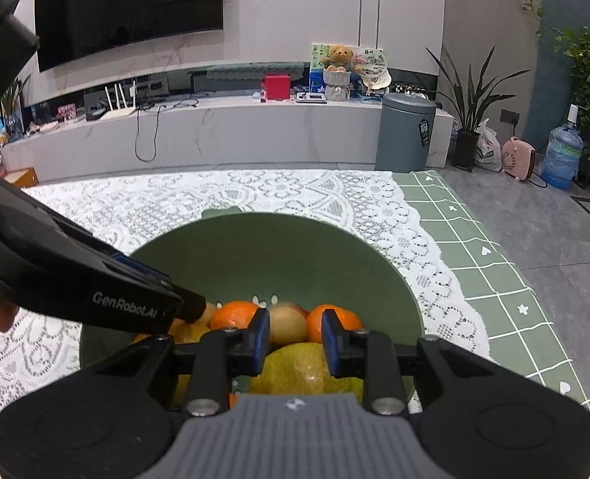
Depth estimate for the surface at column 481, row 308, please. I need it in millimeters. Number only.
267

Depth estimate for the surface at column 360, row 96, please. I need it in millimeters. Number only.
1488

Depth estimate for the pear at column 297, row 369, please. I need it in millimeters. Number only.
159

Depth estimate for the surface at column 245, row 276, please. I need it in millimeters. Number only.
264

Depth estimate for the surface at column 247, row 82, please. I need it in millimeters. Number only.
1588

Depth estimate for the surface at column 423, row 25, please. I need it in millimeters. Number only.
1354

